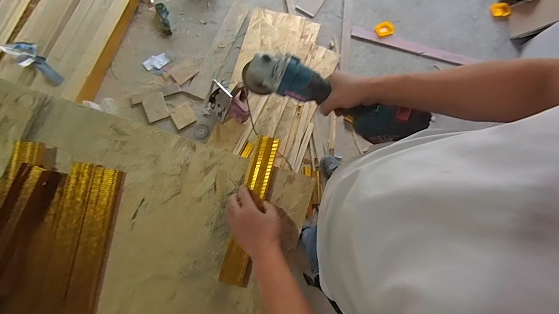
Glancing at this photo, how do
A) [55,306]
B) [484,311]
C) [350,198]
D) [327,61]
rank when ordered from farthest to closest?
[327,61] → [55,306] → [350,198] → [484,311]

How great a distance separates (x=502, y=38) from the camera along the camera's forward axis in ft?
5.031

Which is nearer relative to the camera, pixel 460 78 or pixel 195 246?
pixel 460 78

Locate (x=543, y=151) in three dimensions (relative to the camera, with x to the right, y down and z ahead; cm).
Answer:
(18.1, -0.4, 17.4)

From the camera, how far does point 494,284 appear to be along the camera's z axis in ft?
0.513

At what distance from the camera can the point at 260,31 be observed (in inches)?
58.60

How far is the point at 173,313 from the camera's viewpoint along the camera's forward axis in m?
0.510

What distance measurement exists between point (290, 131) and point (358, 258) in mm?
1140

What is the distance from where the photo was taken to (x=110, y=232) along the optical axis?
53.4cm

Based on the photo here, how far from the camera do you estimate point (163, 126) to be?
54.64 inches

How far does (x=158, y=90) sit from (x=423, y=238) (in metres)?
1.540

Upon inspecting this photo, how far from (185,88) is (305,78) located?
1.166 meters

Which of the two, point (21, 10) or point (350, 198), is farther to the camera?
point (21, 10)

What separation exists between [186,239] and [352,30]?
1539 millimetres

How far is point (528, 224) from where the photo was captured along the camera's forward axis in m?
0.158

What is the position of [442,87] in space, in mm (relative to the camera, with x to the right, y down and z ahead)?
(244, -104, 380)

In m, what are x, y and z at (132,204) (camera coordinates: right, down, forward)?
(-0.317, 0.102, 0.549)

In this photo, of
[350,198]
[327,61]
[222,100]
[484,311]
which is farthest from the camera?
[327,61]

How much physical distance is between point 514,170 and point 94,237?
658 millimetres

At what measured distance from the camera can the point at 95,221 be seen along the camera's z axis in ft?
1.715

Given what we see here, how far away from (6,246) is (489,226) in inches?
30.44

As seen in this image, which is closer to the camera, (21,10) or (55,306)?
(55,306)

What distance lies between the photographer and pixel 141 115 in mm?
1419
